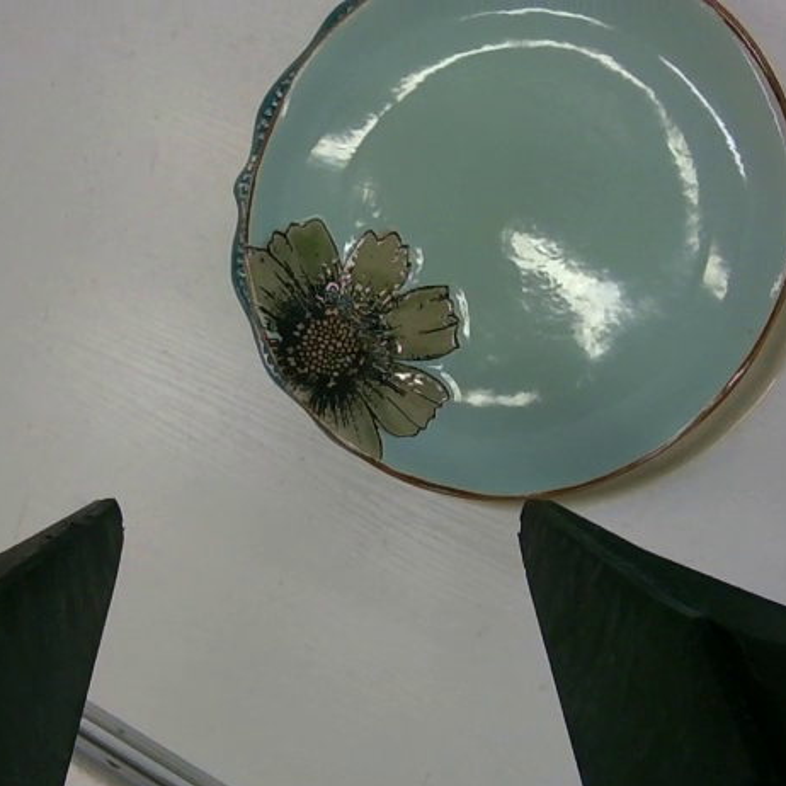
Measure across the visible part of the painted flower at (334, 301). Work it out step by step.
Physical span ≈ 9.6 cm
Edges: (274, 235), (434, 412)
Span in the image = √((434 - 274)² + (412 - 235)²) = 239 px
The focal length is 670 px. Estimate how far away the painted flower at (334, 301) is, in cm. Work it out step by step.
Distance = focal length · physical span / span in the image = 670 · 9.6 / 239 = 26.9 cm
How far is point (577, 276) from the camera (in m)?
0.247
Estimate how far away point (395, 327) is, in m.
0.269
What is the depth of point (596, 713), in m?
0.108
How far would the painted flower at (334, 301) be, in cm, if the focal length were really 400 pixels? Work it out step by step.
Distance = focal length · physical span / span in the image = 400 · 9.6 / 239 = 16.1 cm
